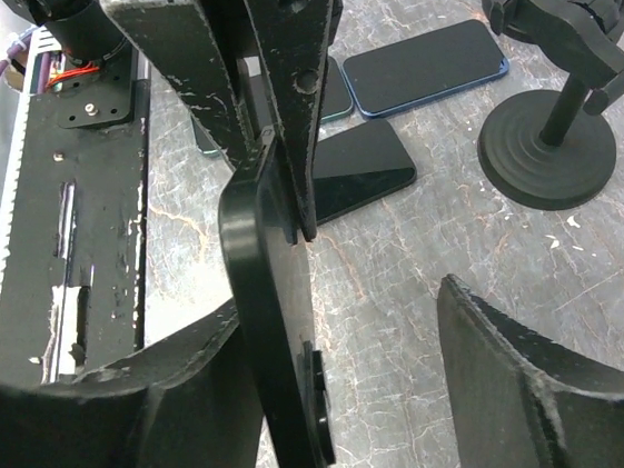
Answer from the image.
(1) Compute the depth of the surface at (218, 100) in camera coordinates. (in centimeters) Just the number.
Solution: 15.0
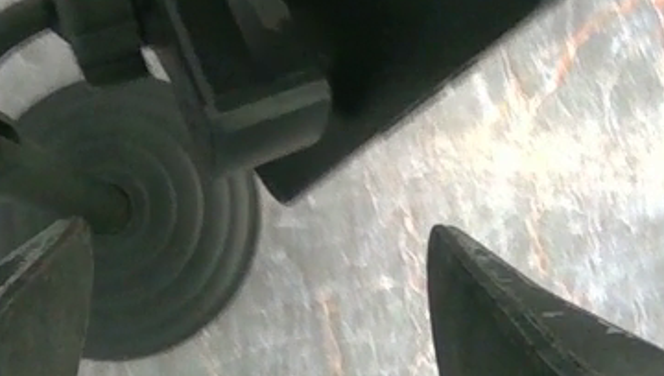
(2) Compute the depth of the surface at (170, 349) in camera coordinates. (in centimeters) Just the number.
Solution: 30.7
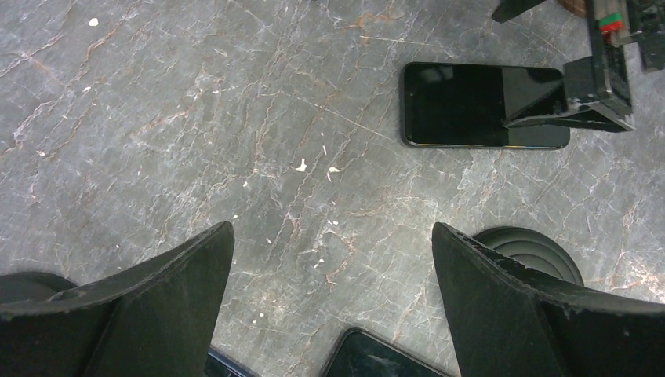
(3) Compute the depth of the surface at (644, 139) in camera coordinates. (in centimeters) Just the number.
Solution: 29.9
